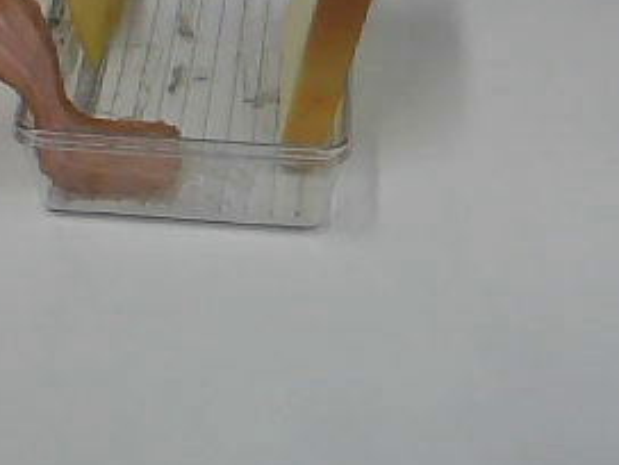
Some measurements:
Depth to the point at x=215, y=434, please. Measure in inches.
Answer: ~15.9 inches.
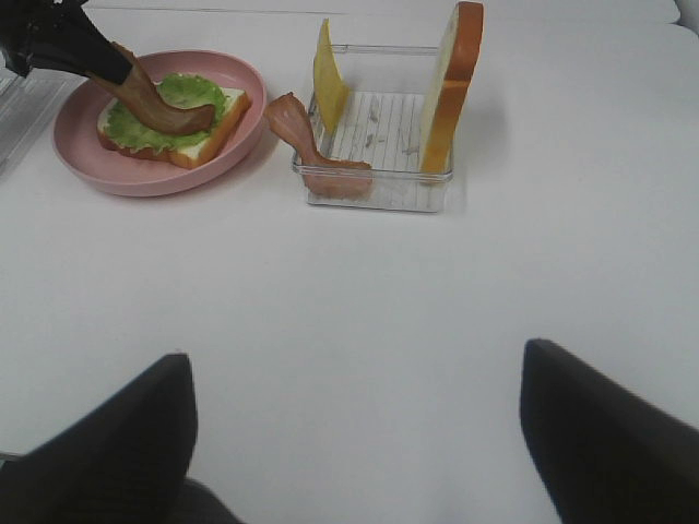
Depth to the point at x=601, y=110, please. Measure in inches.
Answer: ~21.5 inches.
